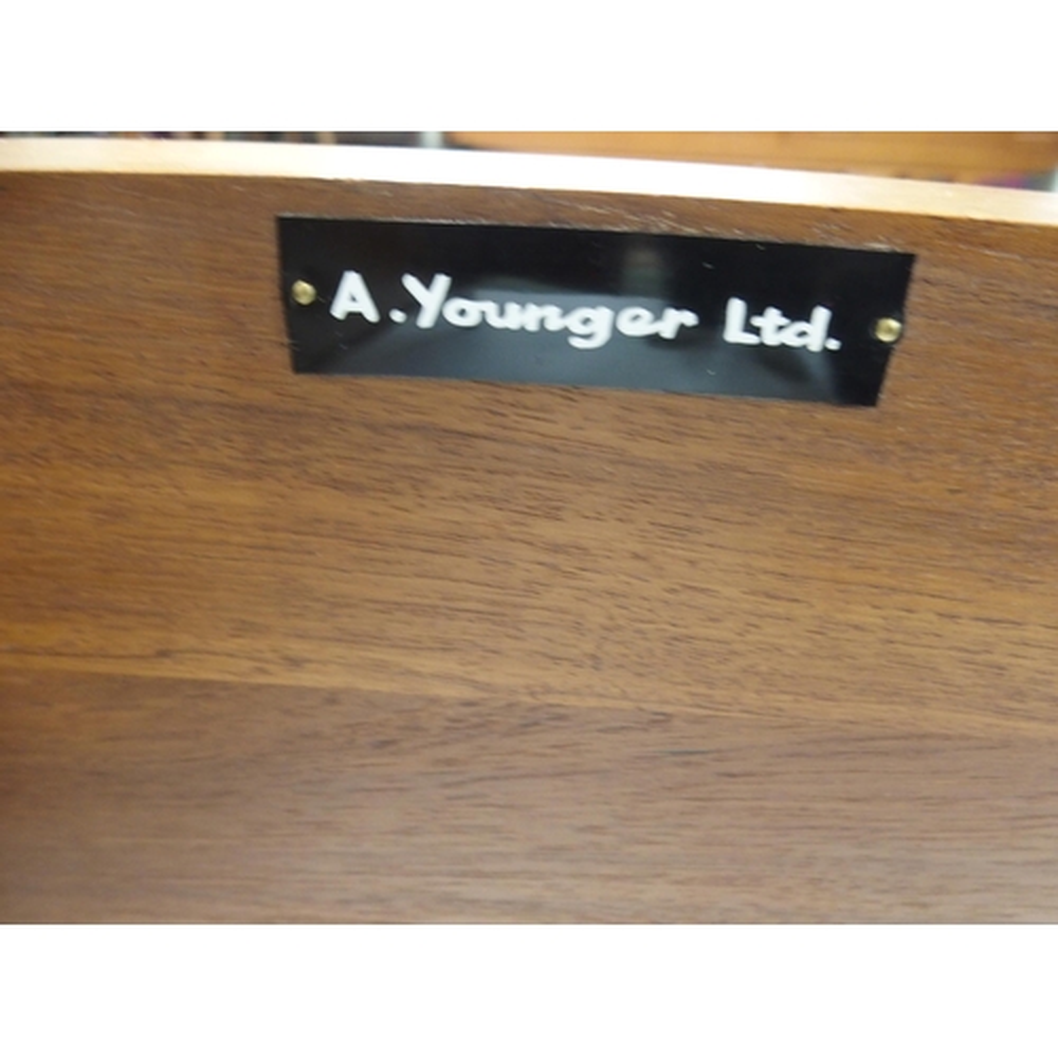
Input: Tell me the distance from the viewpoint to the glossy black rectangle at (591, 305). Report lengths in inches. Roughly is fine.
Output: About 6 in
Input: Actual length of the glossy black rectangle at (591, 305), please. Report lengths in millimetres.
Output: About 64 mm
